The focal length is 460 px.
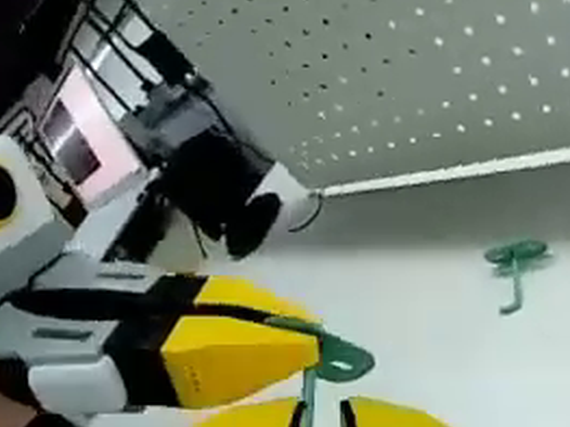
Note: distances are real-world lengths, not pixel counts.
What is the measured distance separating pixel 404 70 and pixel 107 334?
291mm

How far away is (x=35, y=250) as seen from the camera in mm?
180

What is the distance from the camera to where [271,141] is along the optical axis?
1.706 ft

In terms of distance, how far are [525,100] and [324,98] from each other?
0.186 meters

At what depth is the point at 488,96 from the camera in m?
0.310

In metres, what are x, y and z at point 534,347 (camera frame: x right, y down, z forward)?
(0.144, 0.081, 0.232)

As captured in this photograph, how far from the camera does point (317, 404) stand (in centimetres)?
31.7

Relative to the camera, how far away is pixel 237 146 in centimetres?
268.3

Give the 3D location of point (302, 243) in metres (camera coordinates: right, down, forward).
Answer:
(0.019, 0.033, 0.503)

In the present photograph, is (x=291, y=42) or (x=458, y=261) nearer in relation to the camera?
(x=458, y=261)

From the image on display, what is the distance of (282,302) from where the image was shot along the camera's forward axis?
16.3 centimetres

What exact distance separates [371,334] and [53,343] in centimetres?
24.8

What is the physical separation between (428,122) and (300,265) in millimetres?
199

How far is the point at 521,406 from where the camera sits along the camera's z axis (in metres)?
0.213

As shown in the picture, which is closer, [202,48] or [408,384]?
[408,384]

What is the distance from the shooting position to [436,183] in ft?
1.356

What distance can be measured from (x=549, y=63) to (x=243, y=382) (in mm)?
272

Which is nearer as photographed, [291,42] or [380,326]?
[380,326]

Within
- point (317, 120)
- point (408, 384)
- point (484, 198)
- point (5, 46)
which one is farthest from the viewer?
point (5, 46)

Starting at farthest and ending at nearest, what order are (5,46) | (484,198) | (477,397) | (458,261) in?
1. (5,46)
2. (484,198)
3. (458,261)
4. (477,397)

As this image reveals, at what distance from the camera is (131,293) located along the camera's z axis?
172 millimetres

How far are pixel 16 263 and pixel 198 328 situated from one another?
88 millimetres

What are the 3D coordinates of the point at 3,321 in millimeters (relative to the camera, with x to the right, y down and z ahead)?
(-109, 43, 149)
